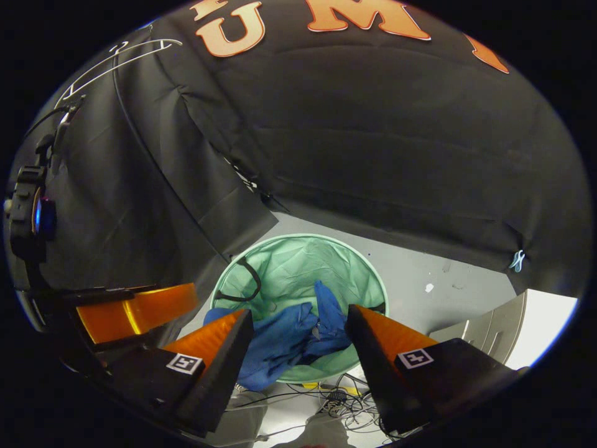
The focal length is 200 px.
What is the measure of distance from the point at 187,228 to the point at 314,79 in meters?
0.881

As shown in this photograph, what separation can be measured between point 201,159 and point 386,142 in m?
0.860

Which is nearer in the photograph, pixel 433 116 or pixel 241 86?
pixel 433 116

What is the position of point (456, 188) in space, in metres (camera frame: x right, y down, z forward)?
(0.654, -0.170, 0.624)

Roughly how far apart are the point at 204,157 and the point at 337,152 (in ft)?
2.167

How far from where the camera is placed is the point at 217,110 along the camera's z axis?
773 mm

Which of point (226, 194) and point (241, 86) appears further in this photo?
point (226, 194)

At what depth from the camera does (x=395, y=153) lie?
64.9 centimetres

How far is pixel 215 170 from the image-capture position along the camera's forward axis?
95.1 centimetres

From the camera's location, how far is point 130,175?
559 millimetres

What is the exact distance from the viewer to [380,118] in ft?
1.823

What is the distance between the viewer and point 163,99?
24.03 inches

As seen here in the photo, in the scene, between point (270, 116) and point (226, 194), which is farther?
point (226, 194)

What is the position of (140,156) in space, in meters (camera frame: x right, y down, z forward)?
(-0.561, -0.279, 0.503)

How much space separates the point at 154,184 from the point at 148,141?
292 mm

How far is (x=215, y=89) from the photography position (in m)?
0.656

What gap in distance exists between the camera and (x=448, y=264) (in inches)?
36.83

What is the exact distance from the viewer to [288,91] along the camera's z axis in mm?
591

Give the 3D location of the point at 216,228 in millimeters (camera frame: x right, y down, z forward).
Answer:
(-442, 27, 1007)

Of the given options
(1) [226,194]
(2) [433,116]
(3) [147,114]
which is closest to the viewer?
(2) [433,116]

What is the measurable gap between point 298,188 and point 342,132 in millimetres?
471

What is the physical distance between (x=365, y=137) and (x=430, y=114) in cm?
27.2

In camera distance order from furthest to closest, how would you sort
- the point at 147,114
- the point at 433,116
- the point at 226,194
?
the point at 226,194, the point at 147,114, the point at 433,116
